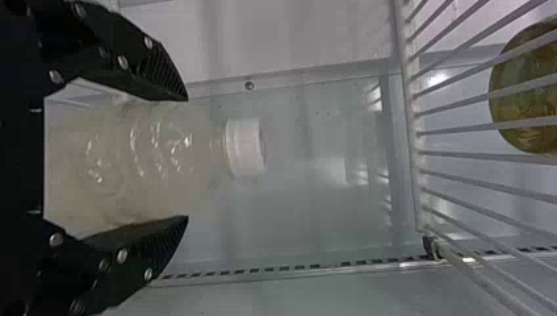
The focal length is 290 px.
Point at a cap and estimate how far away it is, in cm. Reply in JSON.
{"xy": [242, 133], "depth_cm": 14.4}
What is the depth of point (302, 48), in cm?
27.8
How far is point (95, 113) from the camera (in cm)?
14.6
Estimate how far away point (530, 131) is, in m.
0.140
